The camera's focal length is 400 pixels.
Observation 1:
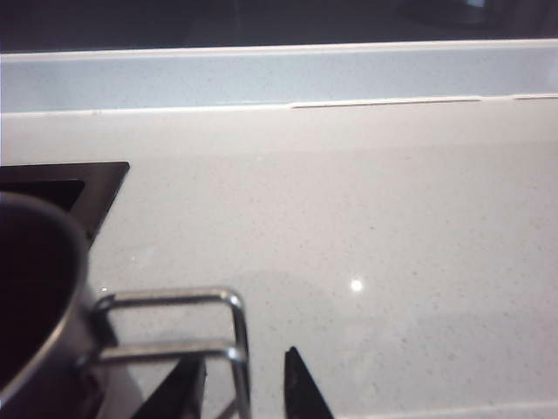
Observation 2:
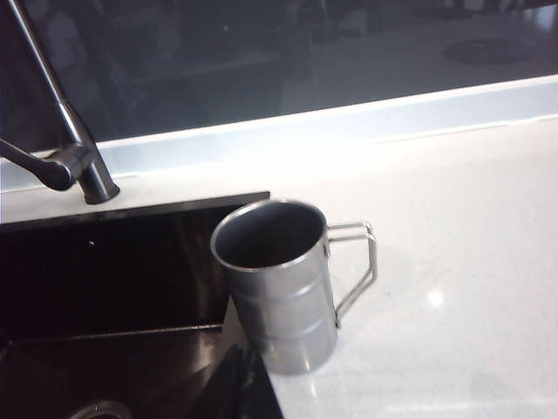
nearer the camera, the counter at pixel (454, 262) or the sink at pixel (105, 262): counter
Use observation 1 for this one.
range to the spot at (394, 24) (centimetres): 38
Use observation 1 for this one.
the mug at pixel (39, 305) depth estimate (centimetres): 11
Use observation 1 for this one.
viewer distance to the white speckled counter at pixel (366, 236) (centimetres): 24
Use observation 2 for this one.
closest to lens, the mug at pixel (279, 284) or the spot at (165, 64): mug at pixel (279, 284)
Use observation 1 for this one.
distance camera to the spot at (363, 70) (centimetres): 38
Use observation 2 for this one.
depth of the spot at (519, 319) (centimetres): 29
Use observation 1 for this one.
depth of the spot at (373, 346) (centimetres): 18
